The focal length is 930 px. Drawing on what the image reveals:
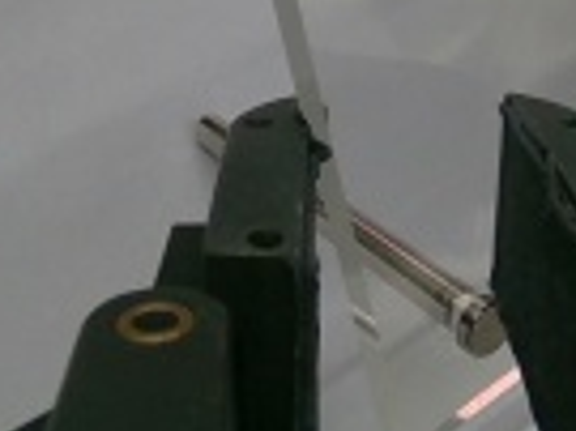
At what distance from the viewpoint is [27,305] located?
144mm

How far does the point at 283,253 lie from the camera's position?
7.6cm

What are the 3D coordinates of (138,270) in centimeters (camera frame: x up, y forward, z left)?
(-0.9, 14.9, 2.4)

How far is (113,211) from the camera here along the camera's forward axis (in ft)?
0.50

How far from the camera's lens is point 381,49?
185mm

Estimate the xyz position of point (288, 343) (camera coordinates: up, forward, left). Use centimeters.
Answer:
(-1.0, 7.8, 0.0)

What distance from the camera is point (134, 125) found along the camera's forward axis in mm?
161

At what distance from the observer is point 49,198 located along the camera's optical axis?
0.501ft

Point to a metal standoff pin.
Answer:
[369, 245]

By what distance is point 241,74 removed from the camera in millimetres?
169

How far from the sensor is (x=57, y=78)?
0.535ft
